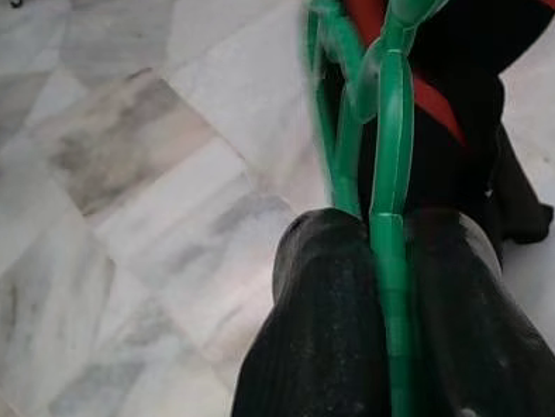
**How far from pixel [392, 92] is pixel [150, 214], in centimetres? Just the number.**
104.6

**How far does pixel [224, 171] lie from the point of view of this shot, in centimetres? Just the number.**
107.1

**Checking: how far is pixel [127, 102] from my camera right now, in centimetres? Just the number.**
126.3

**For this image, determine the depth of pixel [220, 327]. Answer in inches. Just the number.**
37.2

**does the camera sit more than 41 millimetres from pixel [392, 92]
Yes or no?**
Yes

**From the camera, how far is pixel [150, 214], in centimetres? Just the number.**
110.2

